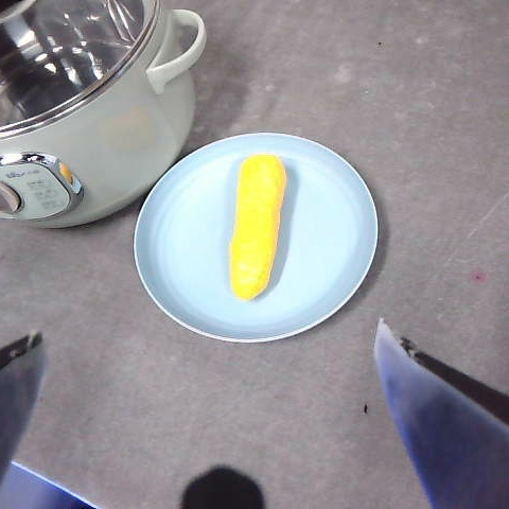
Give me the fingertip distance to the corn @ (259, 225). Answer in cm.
Around 24.9 cm
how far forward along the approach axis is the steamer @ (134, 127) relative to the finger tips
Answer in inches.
Around 10.7 in
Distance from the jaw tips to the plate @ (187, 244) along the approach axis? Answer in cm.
Around 27.5 cm
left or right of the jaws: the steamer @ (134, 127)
Left
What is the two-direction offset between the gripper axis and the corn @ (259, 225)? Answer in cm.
3.5 cm right, 4.3 cm down
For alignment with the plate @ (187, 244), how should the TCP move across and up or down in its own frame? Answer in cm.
2.4 cm left, 7.1 cm down
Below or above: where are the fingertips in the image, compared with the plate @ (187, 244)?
Below
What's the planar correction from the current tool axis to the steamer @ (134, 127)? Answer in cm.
6.3 cm left, 2.8 cm up
